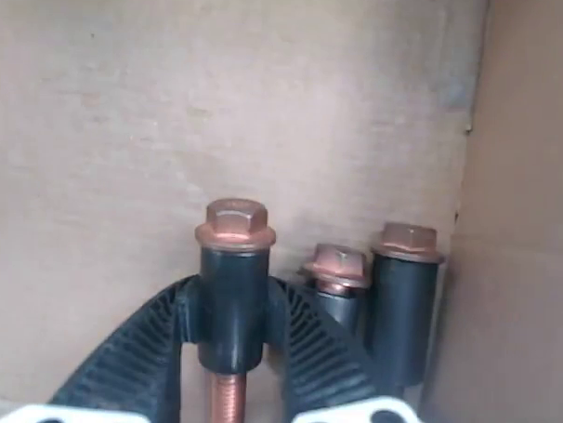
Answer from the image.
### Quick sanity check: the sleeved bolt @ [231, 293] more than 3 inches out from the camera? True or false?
True

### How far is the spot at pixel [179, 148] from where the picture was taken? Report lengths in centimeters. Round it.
15 centimeters

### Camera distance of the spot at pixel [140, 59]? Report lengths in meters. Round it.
0.15 meters

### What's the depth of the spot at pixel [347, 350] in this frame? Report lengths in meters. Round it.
0.09 meters

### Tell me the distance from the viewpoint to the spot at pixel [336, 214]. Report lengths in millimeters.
144 millimeters

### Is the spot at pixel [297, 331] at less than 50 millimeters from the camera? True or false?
False

